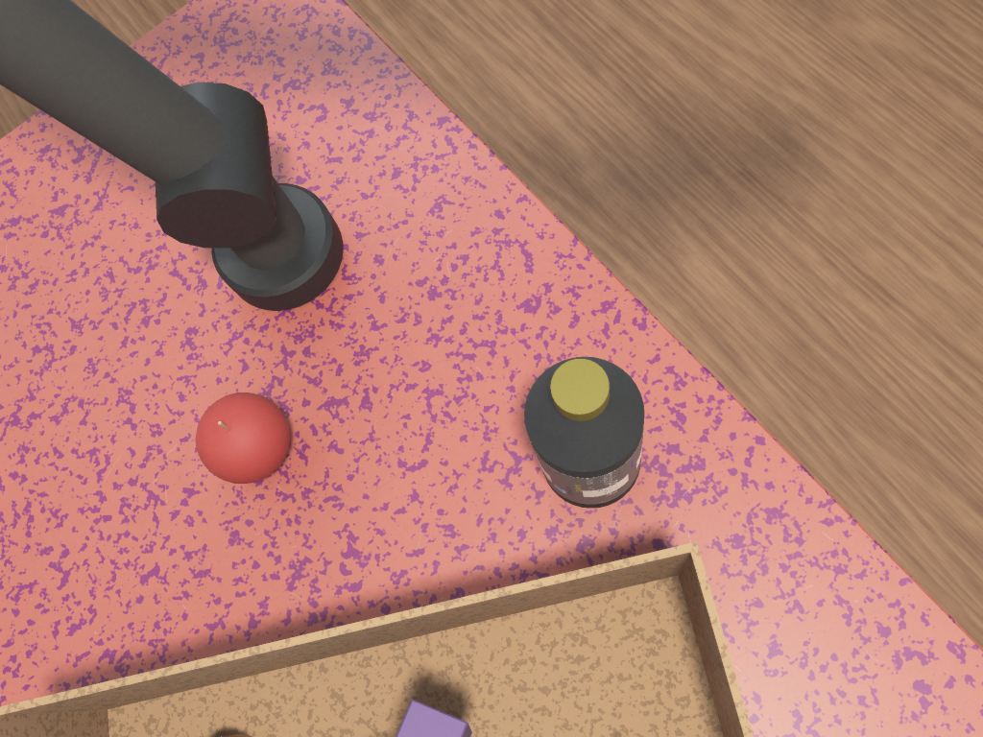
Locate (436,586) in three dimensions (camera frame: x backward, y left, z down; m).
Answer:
(-0.603, 0.037, 0.147)

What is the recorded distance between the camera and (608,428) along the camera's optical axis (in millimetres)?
482

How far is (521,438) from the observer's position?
628 millimetres

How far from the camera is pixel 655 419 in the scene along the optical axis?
619mm

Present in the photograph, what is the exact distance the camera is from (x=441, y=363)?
65.4 centimetres

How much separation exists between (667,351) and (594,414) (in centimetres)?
18.9

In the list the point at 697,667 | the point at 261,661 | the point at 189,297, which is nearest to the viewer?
the point at 261,661

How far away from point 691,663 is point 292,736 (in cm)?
26.1

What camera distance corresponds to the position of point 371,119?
2.399 feet

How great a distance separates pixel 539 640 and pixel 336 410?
21.8 centimetres

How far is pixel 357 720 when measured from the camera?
580 mm

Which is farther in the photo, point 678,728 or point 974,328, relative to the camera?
point 974,328

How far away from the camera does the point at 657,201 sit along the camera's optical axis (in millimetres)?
1425

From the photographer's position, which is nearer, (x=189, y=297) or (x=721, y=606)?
(x=721, y=606)

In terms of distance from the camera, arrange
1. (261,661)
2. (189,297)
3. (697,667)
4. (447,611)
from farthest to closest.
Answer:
(189,297), (697,667), (261,661), (447,611)

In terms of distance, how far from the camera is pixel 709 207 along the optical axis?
4.621 ft

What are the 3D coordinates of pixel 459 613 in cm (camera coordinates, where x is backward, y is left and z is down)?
(-51.2, 1.8, 14.0)

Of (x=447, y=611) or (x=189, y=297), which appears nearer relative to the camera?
(x=447, y=611)

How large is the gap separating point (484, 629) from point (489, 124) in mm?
1095

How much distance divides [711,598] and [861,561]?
16.3cm

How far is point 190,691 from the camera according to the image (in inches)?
23.63

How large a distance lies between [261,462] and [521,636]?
0.681ft

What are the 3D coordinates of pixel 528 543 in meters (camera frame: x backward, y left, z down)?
(-0.604, -0.025, 0.118)
